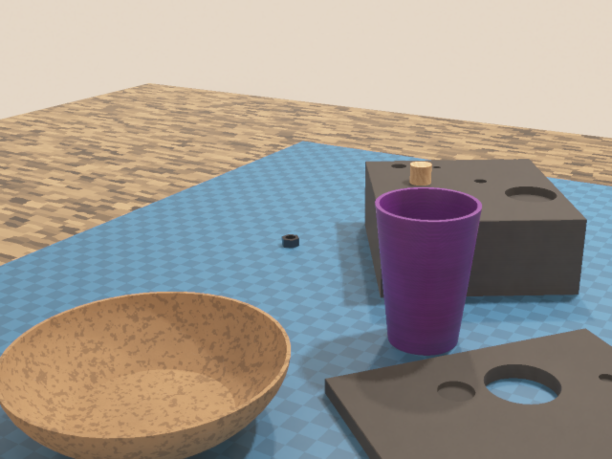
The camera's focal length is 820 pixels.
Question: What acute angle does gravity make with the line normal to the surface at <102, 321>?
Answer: 61°

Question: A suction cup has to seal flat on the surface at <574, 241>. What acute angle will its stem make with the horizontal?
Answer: 0°

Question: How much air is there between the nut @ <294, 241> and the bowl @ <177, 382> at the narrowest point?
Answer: 21.7 centimeters

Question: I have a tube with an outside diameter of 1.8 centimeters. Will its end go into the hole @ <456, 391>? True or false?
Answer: True

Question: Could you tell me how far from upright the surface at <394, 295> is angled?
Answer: 6°

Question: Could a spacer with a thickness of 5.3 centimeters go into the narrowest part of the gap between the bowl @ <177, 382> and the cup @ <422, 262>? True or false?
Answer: True

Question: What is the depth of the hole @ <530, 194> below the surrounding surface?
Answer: 0.8 centimeters

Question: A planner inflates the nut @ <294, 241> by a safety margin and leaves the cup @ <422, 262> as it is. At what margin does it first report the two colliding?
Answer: 18.8 centimeters

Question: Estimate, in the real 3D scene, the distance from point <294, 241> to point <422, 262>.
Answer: 25.6 centimeters

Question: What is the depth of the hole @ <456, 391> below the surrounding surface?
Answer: 0.4 centimeters

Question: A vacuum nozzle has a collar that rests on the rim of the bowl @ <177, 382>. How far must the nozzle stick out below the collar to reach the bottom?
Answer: 4.5 centimeters

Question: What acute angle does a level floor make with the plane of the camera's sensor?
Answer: 69°

